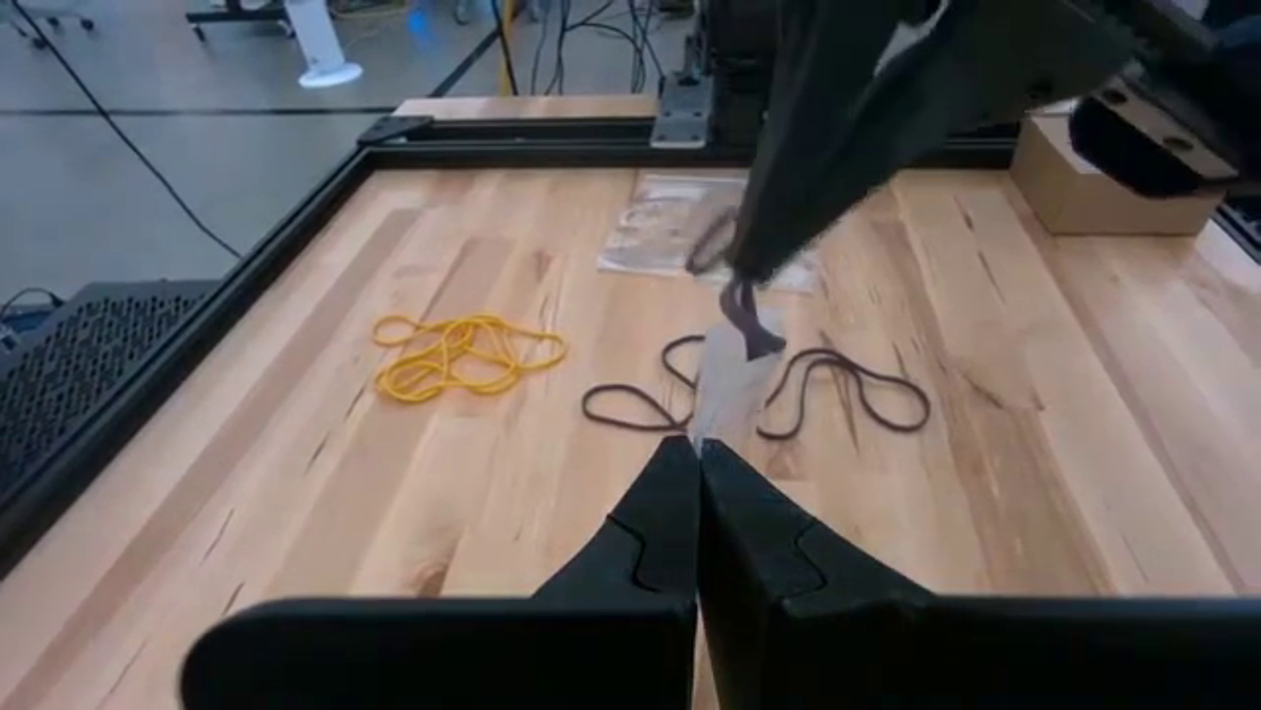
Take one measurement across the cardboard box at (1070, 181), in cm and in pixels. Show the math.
Actual span ~ 12.3 cm
Edges: (1017, 154), (1168, 233)
Span in the image = sqrt((1168 - 1017)**2 + (233 - 154)**2) = 170 px
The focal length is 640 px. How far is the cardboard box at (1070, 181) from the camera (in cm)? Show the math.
Depth = focal length * actual span / span in the image = 640 * 12.3 / 170 = 46.3 cm
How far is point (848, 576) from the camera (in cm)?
6.1
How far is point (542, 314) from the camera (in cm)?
44.8
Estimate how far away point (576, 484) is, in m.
0.341
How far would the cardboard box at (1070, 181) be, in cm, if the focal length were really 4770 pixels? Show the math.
Depth = focal length * actual span / span in the image = 4770 * 12.3 / 170 = 345.1 cm
